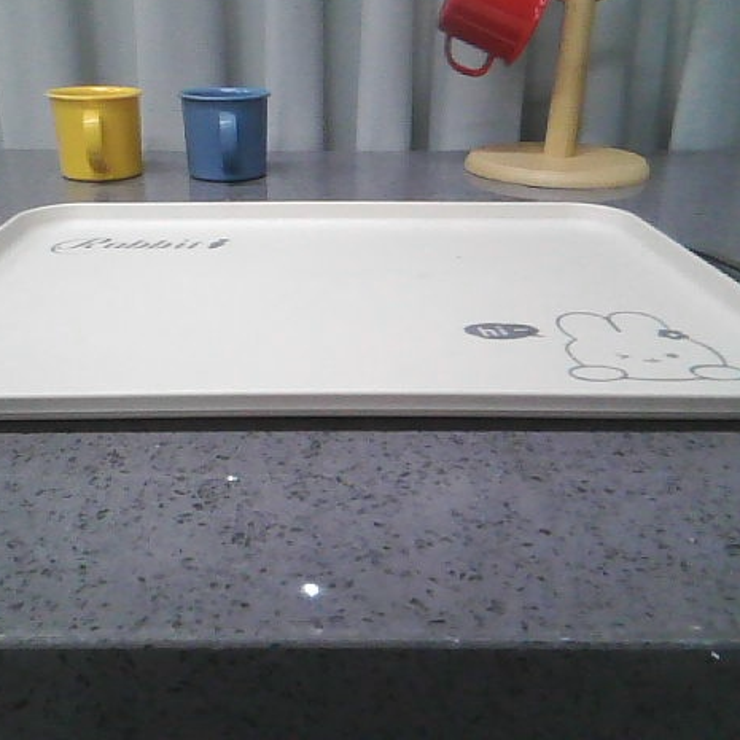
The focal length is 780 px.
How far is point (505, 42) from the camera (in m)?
0.617
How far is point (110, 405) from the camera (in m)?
0.264
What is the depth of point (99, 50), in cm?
80.6
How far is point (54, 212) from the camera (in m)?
0.499
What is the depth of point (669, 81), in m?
0.811
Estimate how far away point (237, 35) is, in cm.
80.2
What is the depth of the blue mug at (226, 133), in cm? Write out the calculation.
Edges: (186, 133), (266, 133)
Actual size ≈ 6.4 cm
Apparent size = 266 − 186 = 80 px
Depth = focal length × actual size / apparent size = 780 × 6.4 / 80 = 62.4 cm
